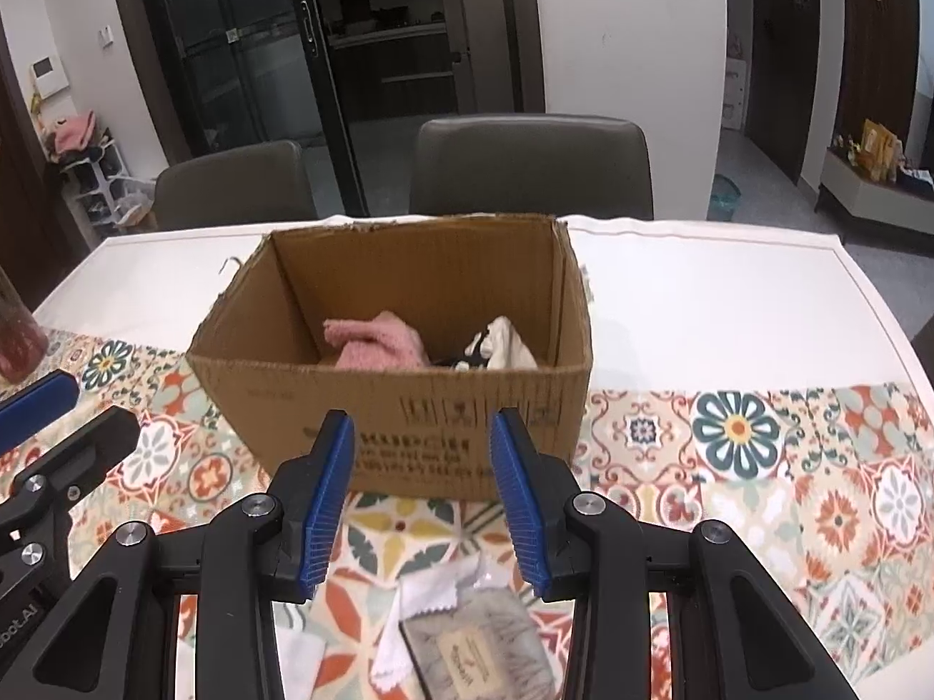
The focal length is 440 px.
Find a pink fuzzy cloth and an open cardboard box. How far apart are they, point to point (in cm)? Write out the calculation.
Pink fuzzy cloth: at (376, 346), depth ≈ 33.4 cm
Open cardboard box: at (408, 407), depth ≈ 22.4 cm
Gap in the image plane ≈ 3.5 cm
Depth gap = 33.4 - 22.4 = 11.0 cm
Straight-line distance = √(gap in the image plane² + depth gap²) = √(3.5² + 11.0²) = 11.5 cm
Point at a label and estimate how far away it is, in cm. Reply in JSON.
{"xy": [479, 664], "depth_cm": 19.6}
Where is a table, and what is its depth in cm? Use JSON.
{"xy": [737, 307], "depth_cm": 39.6}
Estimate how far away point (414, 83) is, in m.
3.058
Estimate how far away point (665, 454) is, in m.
0.297
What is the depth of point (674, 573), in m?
0.062
